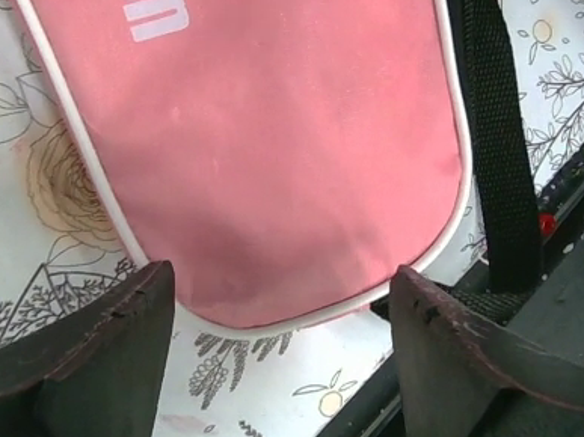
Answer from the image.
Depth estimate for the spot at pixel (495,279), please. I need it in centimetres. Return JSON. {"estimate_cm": 22}
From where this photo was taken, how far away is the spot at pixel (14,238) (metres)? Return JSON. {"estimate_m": 0.16}
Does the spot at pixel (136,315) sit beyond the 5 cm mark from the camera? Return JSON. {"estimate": true}
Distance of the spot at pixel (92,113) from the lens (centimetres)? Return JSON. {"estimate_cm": 14}
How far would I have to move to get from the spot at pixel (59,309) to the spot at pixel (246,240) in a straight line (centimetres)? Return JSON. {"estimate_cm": 6}
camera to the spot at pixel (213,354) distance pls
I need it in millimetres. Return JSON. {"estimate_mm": 181}
